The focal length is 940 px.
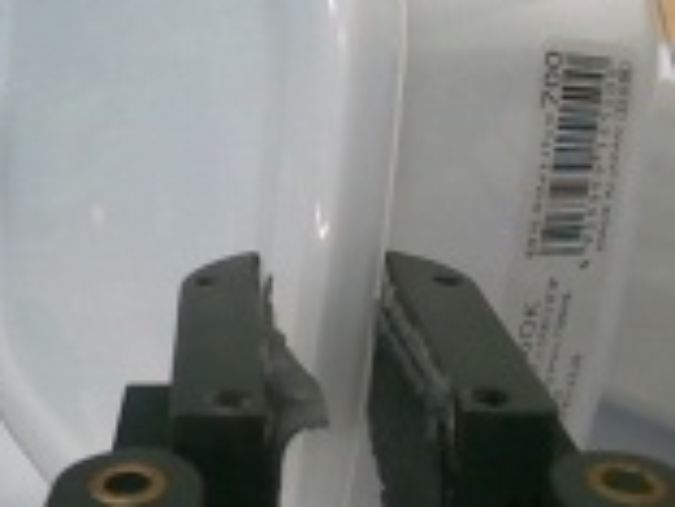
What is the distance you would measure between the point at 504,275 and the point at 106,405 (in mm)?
76

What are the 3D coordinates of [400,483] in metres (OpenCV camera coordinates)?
(0.006, 0.022, 0.089)

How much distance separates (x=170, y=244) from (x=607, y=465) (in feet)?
0.293

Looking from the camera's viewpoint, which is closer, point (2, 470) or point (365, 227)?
point (365, 227)

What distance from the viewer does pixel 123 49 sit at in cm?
15.8

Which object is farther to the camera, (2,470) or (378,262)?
(2,470)

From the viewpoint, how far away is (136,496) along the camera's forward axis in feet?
0.217

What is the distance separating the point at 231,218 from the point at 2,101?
0.295 feet

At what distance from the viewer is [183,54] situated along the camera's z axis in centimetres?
13.8

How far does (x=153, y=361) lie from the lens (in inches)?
6.17

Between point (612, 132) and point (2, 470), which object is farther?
point (2, 470)

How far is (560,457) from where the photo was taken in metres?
0.076

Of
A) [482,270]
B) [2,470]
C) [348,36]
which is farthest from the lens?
[2,470]

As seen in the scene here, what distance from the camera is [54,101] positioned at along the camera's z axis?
0.176 metres

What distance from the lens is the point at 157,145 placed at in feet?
0.490

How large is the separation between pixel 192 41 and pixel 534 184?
54 millimetres

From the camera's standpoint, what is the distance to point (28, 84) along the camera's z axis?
7.20 inches

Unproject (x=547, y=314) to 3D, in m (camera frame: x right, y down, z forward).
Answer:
(0.034, 0.010, 0.157)

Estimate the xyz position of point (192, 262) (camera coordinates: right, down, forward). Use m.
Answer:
(-0.022, 0.001, 0.141)

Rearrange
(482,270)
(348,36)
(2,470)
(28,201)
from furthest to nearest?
(2,470)
(28,201)
(482,270)
(348,36)

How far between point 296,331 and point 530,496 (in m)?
0.038

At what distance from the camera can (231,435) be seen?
0.239 feet

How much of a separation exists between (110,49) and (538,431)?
114 mm
